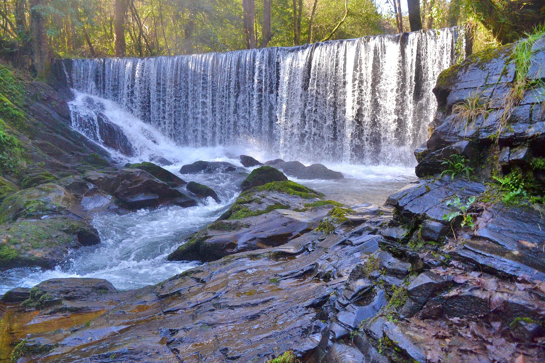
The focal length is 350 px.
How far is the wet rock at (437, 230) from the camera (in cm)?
262.7
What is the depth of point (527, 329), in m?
1.741
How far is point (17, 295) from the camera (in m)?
4.359
